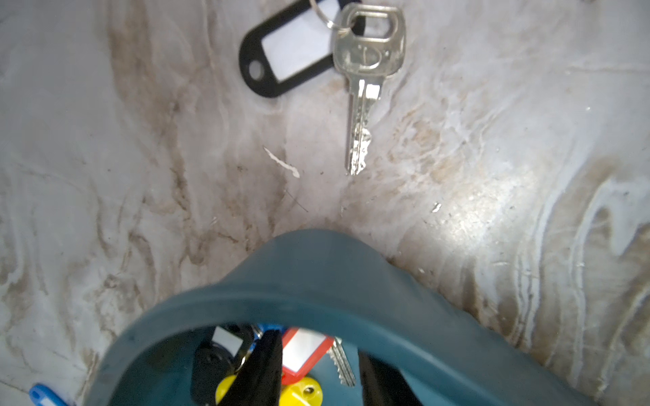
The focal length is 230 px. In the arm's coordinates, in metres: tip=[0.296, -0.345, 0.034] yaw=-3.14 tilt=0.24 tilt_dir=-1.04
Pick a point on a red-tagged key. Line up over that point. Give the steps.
Red-tagged key: at (303, 351)
Where the gripper would land: (327, 305)
Error right in the image ≈ -0.011 m
Error up in the image ≈ -0.020 m
Image right, in the arm's axes = (cos(yaw), sin(yaw)) = (cos(-3.14), sin(-3.14)) = (-1.000, -0.002)
Image up, in the arm's axes = (-sin(yaw), cos(yaw)) = (0.002, -1.000)
Move = error right × image right + error up × image up = -0.011 × (-1.000, -0.002) + (-0.020) × (0.002, -1.000) = (0.011, 0.020) m
Target = tip + move = (0.296, -0.345) + (0.011, 0.020) = (0.307, -0.325) m
Length of the move = √(0.011² + 0.020²) = 0.023 m
Lined up before the move (within 0.02 m)? 0.023 ≥ 0.02, so no
